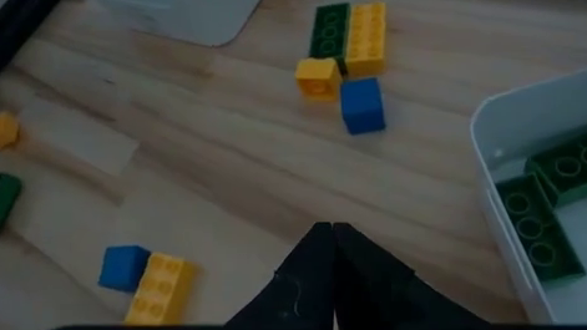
- required jaw opening for the small yellow block at (318, 75): 38 mm
- the blue cube at (362, 103) span across: 30 mm
- the small yellow block at (318, 75) z-depth: 325 mm
